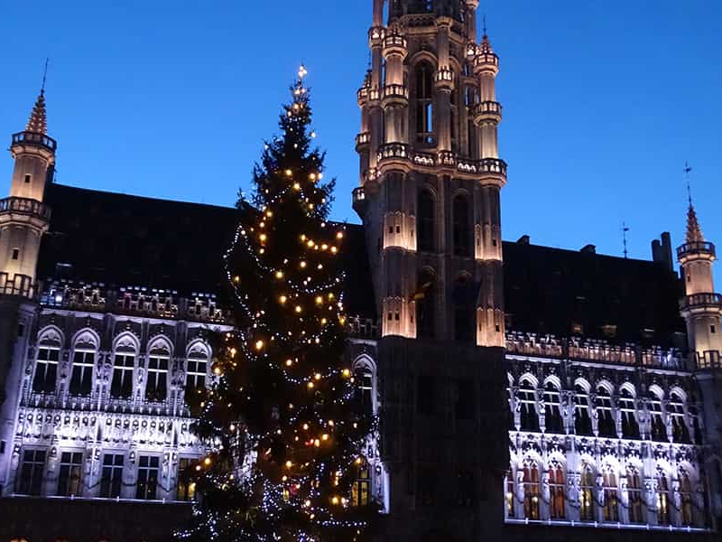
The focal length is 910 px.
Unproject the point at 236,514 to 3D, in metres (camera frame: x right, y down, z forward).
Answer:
(-3.37, 6.60, 24.72)

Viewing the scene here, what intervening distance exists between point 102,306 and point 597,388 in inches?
1033

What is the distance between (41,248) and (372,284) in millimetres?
17316

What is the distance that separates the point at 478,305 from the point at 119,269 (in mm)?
18430

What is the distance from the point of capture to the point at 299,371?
2570cm

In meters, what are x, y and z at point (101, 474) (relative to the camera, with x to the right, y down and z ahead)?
(-11.44, 8.97, 40.02)

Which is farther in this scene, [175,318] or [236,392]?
[175,318]

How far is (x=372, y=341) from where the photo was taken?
150ft

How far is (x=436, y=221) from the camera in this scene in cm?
4877

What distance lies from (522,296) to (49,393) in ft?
89.4

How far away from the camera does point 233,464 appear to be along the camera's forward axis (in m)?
26.4

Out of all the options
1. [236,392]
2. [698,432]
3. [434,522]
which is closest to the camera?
[236,392]

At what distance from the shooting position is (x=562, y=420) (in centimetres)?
4814

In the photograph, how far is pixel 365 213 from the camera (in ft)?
176

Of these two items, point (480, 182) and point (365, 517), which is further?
point (480, 182)

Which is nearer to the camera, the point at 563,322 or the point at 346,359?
the point at 346,359

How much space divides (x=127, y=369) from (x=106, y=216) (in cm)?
1052

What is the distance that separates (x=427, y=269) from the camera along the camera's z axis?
47.6 meters

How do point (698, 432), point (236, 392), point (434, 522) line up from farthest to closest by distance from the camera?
point (698, 432) > point (434, 522) > point (236, 392)

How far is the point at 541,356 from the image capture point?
48930mm

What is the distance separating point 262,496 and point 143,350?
61.7ft

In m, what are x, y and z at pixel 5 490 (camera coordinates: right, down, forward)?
(-15.03, 9.30, 38.34)

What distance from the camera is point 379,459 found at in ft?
143
